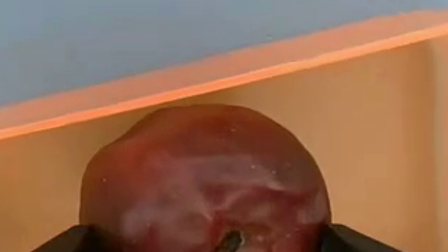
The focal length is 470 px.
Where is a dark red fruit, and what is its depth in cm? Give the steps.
Location: (203, 225)
Edge pixels: (96, 233), (325, 223)
Size in pixels = √((325 - 96)² + (233 - 223)²) = 229 px
True size ≈ 5.1 cm
Depth = focal length × true size / size in pixels = 470 × 5.1 / 229 = 10.5 cm
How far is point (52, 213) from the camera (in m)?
0.17
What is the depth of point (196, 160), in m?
0.10
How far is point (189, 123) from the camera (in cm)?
10.4
